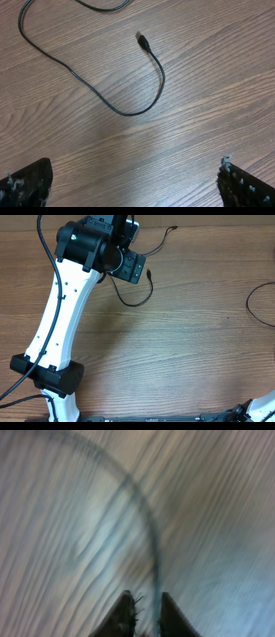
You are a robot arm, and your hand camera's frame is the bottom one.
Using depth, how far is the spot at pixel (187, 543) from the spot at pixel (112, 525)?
~6.4 centimeters
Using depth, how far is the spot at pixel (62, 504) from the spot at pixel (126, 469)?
~6.0 centimeters
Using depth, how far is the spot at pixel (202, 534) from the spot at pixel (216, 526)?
~1.4 centimeters
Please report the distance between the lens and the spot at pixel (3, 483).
Somewhere near 16.0 centimeters.
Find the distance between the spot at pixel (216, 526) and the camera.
Maybe 14.9 centimeters.
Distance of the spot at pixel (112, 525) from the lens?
The spot at pixel (112, 525) sits about 15.6 centimeters away.
